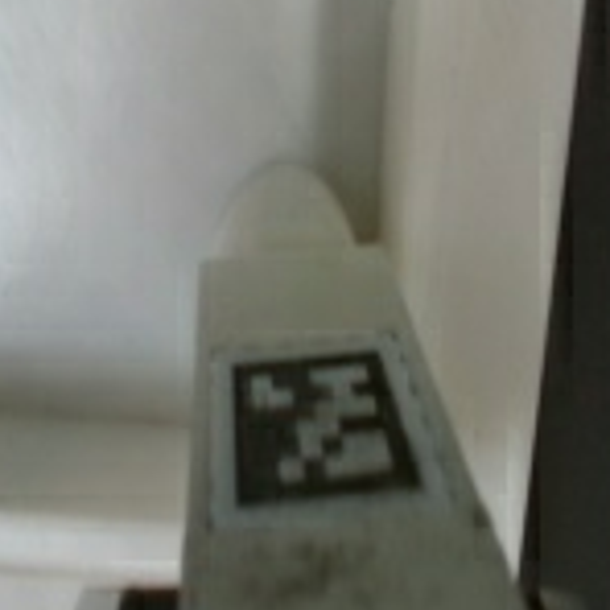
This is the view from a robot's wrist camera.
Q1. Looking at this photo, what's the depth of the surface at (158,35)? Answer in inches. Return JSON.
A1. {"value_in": 5.1}

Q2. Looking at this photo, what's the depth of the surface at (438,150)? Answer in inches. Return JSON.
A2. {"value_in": 4.4}

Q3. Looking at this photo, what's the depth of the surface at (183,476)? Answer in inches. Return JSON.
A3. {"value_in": 5.3}

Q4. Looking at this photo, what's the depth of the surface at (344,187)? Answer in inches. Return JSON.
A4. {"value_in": 5.4}

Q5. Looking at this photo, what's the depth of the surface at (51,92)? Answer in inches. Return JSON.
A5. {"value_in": 5.2}

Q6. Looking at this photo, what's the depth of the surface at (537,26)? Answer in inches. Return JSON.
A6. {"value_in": 4.2}

